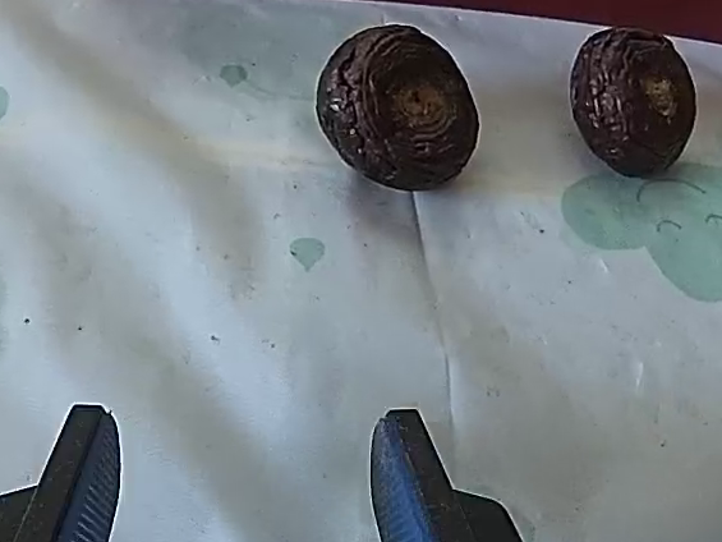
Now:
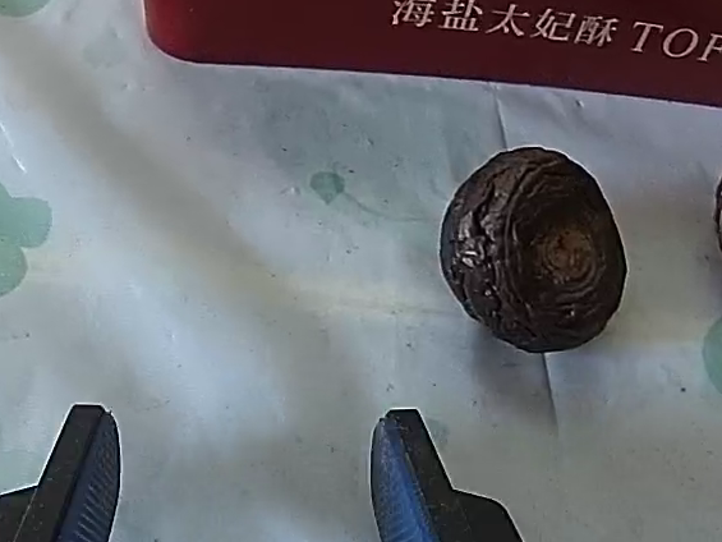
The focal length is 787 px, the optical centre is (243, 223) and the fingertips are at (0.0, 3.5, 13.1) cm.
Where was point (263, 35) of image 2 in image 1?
out of view
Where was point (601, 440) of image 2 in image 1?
[465, 266]
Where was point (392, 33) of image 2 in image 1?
out of view
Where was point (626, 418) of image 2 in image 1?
[488, 250]
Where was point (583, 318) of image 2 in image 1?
[437, 155]
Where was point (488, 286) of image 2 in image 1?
[352, 126]
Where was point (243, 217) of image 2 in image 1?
[162, 96]
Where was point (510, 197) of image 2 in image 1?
[367, 54]
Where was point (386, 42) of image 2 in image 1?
out of view
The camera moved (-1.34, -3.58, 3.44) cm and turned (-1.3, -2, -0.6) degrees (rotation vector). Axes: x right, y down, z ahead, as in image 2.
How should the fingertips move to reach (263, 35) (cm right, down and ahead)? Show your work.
Same point in image 1: out of view, so can't triangulate
Estimated depth: about 18.2 cm
Right of the camera = (x - centre x) * depth / focal length = (263 - 243) * 18.2 / 787 = 0.5 cm
Down from the camera = (y - centre y) * depth / focal length = (35 - 223) * 18.2 / 787 = -4.3 cm
Offset = (right, down, depth) - fingertips = (0.5, -4.3, 18.2) - (0.0, 3.5, 13.1) = (0.5, -7.8, 5.1) cm
Between the fingers? no
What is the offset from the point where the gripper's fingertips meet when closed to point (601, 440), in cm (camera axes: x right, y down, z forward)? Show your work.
Same point in image 1: (465, 266)
Lens distortion: too large to triangulate
Estimated depth: about 13.6 cm
Right of the camera: about 6.9 cm
Down from the camera: about 4.2 cm
Offset = (right, down, depth) - fingertips = (6.9, 4.2, 13.6) - (0.0, 3.5, 13.1) = (6.9, 0.7, 0.5) cm
Between the fingers? no
